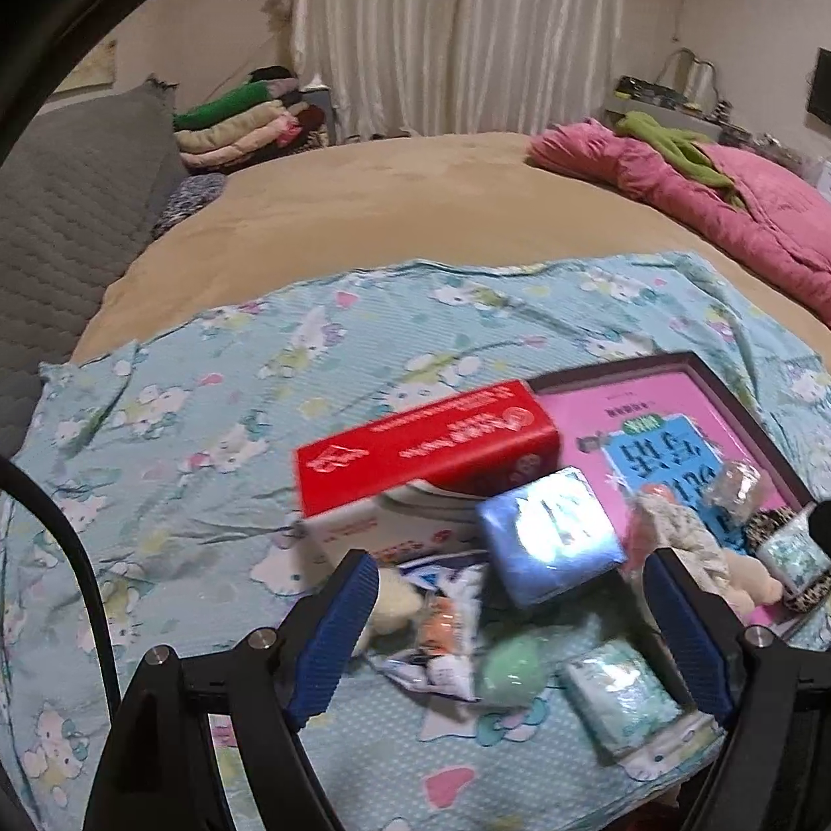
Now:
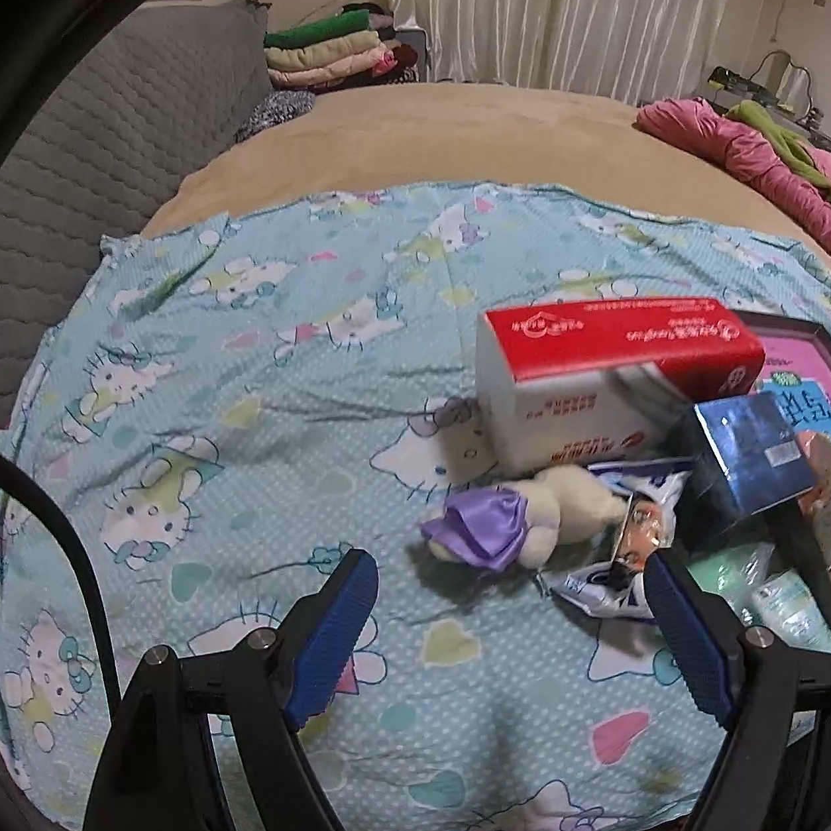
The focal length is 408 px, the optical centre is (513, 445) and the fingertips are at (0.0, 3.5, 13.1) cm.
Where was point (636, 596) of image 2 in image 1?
[432, 677]
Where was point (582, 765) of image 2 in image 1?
[418, 808]
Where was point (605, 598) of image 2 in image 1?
[419, 677]
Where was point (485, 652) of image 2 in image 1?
[336, 718]
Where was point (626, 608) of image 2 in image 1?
[429, 686]
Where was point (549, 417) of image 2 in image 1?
[343, 538]
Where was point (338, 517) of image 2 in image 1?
[227, 621]
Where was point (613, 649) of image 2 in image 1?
[439, 715]
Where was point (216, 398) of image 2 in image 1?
[138, 529]
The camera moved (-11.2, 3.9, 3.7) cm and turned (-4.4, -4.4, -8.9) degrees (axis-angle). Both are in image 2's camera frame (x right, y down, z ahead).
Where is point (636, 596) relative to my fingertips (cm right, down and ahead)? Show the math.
Match in image 1: (432, 677)
Lens distortion: too large to triangulate
Depth by eye: about 18.6 cm
Right of the camera: about 6.1 cm
Down from the camera: about 7.5 cm
From the fingertips = (right, down, depth) - fingertips = (6.1, 7.5, 18.6) - (0.0, 3.5, 13.1) = (6.1, 4.0, 5.5) cm
Would the fingertips close on that exact spot? no
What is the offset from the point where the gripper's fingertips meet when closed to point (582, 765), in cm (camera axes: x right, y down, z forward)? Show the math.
Match in image 1: (418, 808)
Lens distortion: too large to triangulate
Depth by eye: about 15.7 cm
Right of the camera: about 3.5 cm
Down from the camera: about 16.2 cm
From the fingertips = (right, down, depth) - fingertips = (3.5, 16.2, 15.7) - (0.0, 3.5, 13.1) = (3.5, 12.7, 2.6) cm
Would the fingertips close on that exact spot? no
